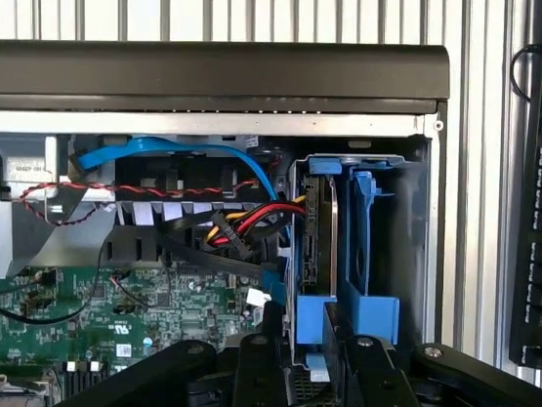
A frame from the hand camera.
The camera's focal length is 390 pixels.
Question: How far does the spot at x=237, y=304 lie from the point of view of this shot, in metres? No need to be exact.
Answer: 0.35 metres

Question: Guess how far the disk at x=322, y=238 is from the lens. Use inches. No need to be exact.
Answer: 8 inches

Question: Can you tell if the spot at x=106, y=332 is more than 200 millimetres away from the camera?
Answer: Yes

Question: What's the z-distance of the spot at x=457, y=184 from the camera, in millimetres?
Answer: 369 millimetres

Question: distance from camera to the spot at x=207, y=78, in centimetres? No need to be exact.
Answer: 19 centimetres

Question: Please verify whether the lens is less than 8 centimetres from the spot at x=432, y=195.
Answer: No

